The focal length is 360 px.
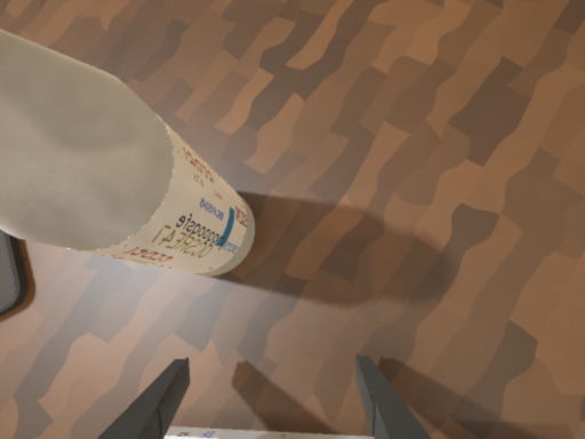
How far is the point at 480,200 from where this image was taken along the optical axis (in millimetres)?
166

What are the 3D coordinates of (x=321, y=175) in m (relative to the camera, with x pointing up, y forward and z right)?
(0.022, 0.181, 0.015)

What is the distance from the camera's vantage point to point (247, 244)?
0.564 ft

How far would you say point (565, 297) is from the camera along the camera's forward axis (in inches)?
5.96

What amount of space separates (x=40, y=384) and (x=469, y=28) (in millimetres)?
286

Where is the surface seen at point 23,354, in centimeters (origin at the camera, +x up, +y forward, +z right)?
(-7.0, 18.5, -13.9)

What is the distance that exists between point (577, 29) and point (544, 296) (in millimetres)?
134

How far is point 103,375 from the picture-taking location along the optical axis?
0.576 feet

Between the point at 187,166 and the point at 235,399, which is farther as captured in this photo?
the point at 235,399

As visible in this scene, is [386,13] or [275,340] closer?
[275,340]

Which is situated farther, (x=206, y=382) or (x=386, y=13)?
(x=386, y=13)

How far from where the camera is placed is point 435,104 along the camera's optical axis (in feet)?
0.592

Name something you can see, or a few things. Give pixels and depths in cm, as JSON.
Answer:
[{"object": "bottle", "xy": [106, 170], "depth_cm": 7.7}]

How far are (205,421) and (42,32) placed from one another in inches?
10.17

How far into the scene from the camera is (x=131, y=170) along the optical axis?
0.082 m

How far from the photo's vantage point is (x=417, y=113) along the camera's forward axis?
0.593 feet

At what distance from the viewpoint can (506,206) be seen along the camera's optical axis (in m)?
0.164

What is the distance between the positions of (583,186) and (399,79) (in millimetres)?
98
